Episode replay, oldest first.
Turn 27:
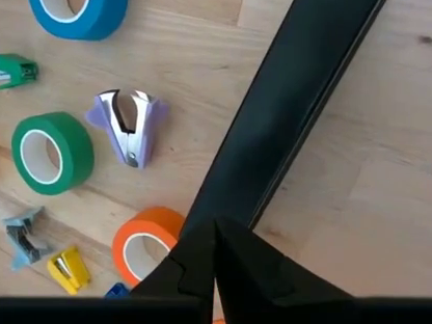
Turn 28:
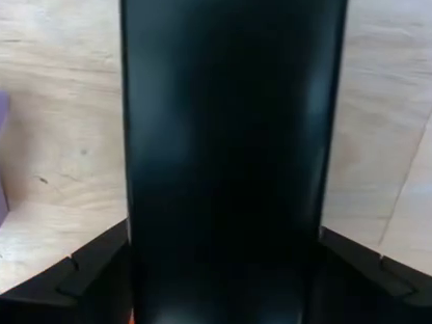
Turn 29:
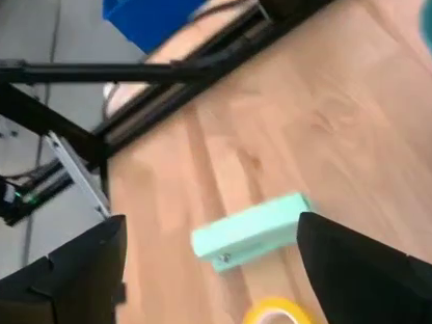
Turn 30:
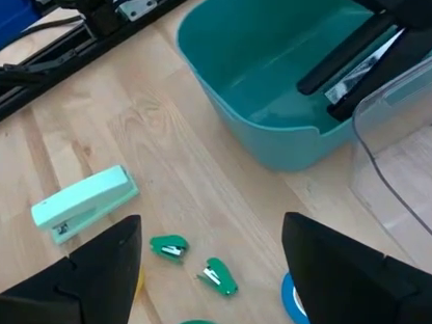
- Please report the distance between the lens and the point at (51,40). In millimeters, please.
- about 569 millimetres
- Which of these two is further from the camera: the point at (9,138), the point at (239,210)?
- the point at (9,138)
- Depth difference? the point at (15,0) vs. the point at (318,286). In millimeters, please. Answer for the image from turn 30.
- about 1756 millimetres
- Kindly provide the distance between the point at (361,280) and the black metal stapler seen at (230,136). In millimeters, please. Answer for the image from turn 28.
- about 39 millimetres
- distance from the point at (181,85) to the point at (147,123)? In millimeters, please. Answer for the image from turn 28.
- about 10 millimetres
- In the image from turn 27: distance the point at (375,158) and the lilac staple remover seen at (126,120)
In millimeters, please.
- about 159 millimetres
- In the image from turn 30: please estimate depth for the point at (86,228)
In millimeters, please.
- about 393 millimetres
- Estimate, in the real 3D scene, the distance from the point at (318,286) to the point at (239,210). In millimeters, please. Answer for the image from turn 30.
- about 287 millimetres
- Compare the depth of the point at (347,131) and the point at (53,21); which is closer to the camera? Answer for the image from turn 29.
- the point at (347,131)
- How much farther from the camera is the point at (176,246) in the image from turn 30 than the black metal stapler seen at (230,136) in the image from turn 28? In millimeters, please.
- 281 millimetres
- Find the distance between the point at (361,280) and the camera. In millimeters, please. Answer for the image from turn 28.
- about 69 millimetres
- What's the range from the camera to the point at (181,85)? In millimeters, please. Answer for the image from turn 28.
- about 65 millimetres
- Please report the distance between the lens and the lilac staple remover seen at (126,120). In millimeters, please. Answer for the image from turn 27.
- about 236 millimetres
